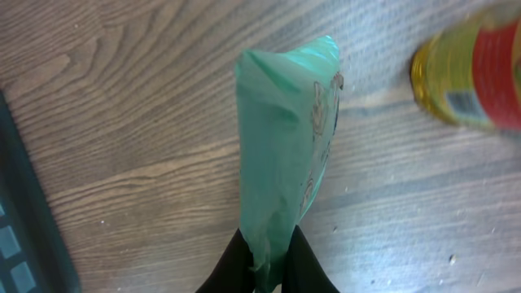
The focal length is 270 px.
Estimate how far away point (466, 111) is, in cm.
13.1
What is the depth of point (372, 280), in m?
0.224
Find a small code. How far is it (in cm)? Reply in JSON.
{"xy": [461, 100], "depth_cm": 13.1}
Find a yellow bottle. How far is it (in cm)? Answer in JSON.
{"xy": [466, 69], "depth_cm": 11.8}
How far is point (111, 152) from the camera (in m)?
0.255
